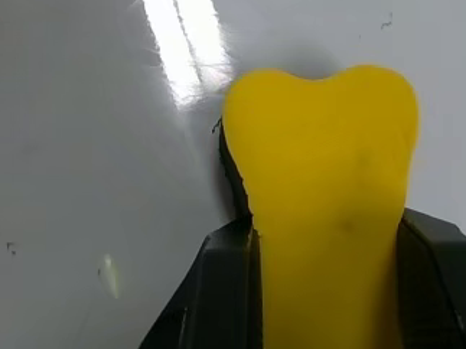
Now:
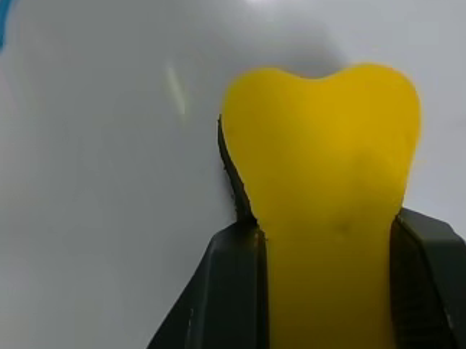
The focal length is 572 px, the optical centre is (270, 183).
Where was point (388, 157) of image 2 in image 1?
moved
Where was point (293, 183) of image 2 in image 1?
moved
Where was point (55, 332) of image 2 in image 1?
out of view
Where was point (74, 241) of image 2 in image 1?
out of view
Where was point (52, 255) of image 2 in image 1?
out of view
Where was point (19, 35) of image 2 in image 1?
out of view
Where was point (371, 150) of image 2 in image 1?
moved
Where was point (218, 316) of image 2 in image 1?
on the gripper
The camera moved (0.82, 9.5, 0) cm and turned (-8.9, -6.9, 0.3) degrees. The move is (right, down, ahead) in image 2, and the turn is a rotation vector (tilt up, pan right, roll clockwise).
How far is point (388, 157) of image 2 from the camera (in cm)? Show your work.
Same point in image 1: it moved, so can't triangulate
Depth by eye: about 9.2 cm
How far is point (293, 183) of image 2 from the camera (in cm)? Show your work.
Same point in image 1: it moved, so can't triangulate
Depth by eye: about 8.9 cm
